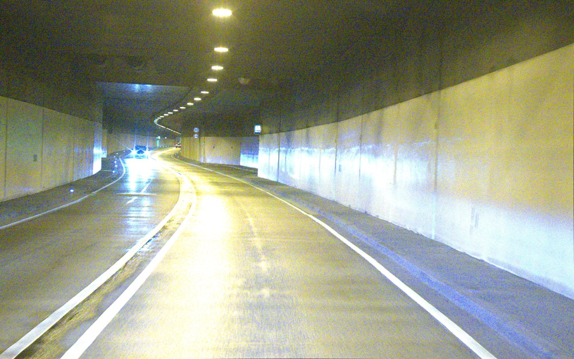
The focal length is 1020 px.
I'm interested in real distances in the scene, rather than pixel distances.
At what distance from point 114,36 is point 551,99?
20.6 metres

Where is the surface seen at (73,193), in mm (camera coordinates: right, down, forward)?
(-6895, 562, 33472)

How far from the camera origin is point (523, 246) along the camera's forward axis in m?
12.7

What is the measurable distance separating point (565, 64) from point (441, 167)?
728cm

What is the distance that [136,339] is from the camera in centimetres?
871

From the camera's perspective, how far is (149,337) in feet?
29.2

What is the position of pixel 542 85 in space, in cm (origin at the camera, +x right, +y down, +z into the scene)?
(305, -107, 1215)

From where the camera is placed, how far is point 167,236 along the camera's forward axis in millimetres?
18702

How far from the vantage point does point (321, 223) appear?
2291cm

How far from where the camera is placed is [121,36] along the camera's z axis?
3035 cm

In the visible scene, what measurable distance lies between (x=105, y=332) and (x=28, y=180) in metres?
21.0

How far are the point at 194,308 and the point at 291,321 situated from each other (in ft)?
4.42

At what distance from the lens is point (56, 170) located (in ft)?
113

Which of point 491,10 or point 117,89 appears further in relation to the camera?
point 117,89

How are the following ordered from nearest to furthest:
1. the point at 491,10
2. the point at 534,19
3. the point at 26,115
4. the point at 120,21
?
the point at 534,19, the point at 491,10, the point at 120,21, the point at 26,115

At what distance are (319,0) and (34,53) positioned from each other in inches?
439

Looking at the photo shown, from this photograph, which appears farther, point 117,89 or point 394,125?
point 117,89

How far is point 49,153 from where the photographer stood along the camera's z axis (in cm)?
3266

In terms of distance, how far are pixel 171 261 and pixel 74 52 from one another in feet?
73.6

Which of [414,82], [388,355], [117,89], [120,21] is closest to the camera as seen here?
[388,355]

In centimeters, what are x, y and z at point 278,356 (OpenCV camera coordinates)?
(-5, 138, 788)

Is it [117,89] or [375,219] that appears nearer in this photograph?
[375,219]

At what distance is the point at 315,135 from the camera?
138ft
